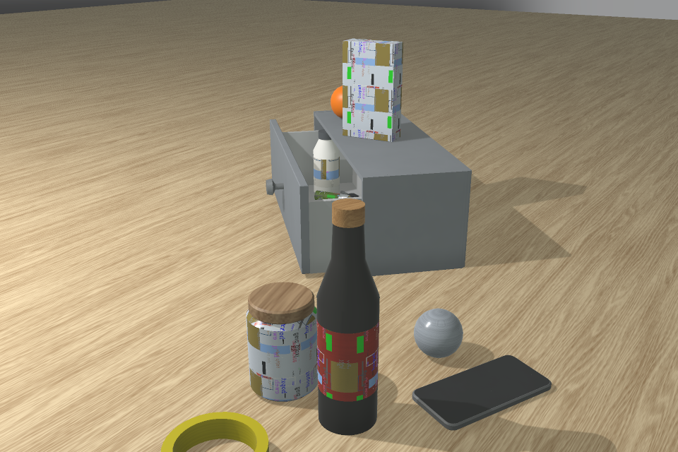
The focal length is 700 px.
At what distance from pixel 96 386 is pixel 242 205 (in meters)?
0.575

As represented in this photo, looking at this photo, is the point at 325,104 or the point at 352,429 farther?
the point at 325,104

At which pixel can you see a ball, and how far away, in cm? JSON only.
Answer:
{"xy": [438, 332], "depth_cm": 78.1}

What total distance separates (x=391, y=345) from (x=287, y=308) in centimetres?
19.1

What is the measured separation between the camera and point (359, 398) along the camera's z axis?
670 millimetres

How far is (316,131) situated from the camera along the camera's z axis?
52.19 inches

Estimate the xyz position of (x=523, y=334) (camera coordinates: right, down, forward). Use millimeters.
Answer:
(228, 134, 860)

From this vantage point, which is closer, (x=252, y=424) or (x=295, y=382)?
(x=252, y=424)

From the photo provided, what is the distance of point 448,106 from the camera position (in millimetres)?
2057

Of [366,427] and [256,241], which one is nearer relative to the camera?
[366,427]

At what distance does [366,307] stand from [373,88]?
1.816 ft

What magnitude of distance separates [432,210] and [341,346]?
0.392 meters

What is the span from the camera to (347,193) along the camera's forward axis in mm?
1307

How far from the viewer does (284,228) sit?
1182 millimetres

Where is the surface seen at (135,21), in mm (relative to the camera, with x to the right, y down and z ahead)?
(-1265, -1274, 4338)

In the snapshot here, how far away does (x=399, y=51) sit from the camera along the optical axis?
3.562 feet

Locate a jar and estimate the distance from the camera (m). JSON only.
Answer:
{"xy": [282, 341], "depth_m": 0.700}

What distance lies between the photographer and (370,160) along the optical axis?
1.028m

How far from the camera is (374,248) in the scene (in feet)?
3.265
